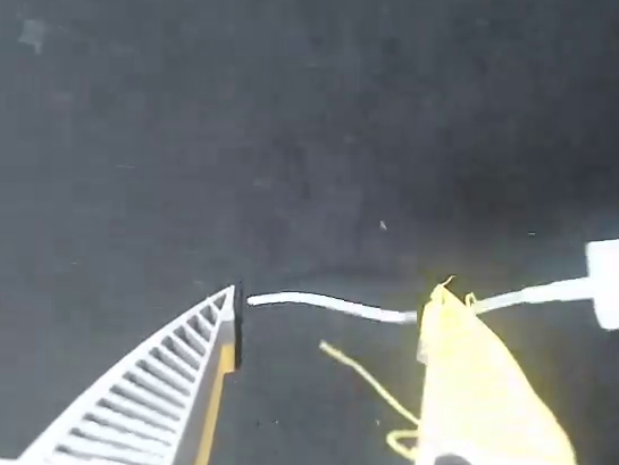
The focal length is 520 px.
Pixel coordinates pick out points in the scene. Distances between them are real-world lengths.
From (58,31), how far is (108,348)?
0.142 meters

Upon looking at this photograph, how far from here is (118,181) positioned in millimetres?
219

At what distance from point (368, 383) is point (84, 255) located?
140mm

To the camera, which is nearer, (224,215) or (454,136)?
(454,136)

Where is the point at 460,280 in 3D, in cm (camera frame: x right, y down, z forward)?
(4.8, 1.5, 16.5)

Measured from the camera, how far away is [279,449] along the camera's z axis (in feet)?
0.673

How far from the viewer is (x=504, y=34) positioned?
14.9 cm

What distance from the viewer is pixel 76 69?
0.218 m

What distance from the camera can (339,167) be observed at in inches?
6.93

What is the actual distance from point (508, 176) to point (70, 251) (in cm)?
19.0

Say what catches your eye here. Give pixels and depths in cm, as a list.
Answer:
- worktop [286,101]: 18.0 cm

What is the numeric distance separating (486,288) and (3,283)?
0.761ft

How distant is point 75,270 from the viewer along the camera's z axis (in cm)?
23.7

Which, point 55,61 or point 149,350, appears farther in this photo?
point 55,61

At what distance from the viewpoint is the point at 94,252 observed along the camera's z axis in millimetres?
231

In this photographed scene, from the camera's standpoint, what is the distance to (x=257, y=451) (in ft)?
0.689

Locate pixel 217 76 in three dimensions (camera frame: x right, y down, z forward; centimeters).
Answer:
(-3.4, -5.8, 19.1)
